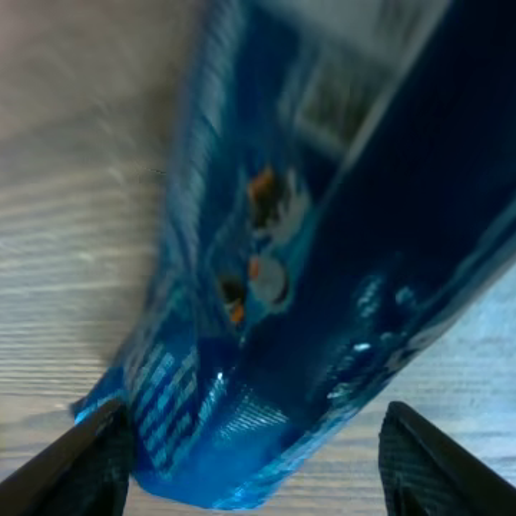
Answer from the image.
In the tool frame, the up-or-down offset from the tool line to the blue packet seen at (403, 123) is 6.0 cm up.
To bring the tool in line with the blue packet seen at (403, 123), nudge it right.
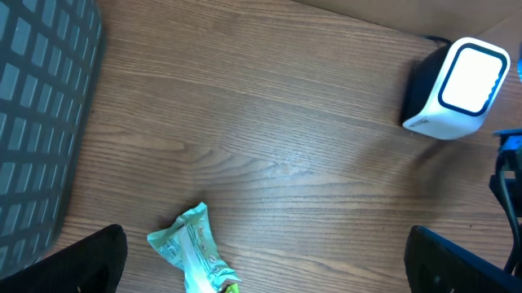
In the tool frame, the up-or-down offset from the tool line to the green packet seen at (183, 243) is 16.8 cm down.
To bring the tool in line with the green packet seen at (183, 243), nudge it left.
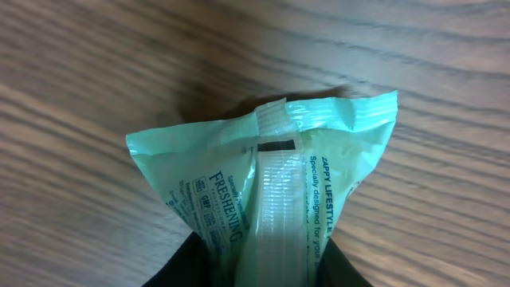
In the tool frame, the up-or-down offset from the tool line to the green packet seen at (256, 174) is 3.0 cm up.
